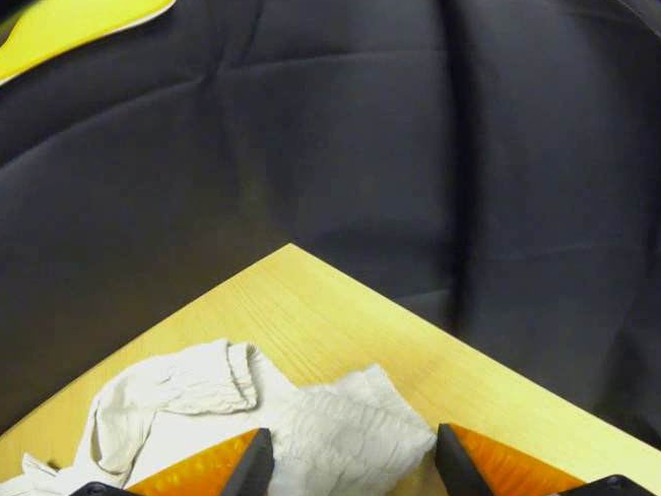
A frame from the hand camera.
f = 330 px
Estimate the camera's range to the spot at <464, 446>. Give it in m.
0.104
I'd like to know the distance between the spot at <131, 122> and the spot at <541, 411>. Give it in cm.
38.8
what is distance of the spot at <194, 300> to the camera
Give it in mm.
351
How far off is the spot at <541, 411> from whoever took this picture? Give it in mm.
149
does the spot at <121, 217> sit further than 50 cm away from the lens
no
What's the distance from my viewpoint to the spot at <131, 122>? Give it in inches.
8.5
